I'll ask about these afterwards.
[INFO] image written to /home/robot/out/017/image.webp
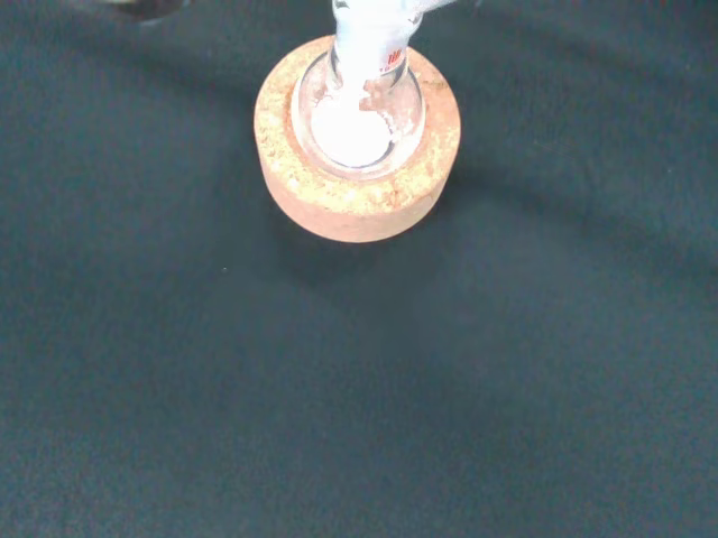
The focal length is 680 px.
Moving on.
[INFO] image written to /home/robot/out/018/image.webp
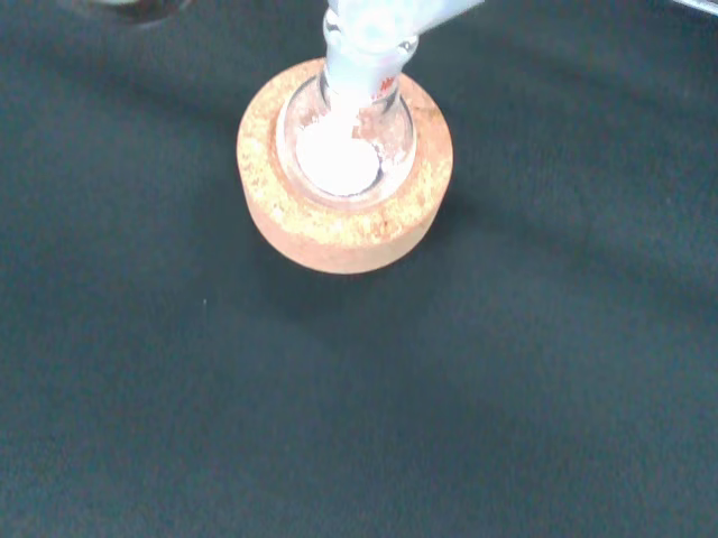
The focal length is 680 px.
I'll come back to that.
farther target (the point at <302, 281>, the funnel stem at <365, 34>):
The point at <302, 281>.
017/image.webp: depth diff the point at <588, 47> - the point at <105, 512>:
75mm.
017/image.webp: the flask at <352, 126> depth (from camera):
244mm.
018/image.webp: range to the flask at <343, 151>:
231mm.
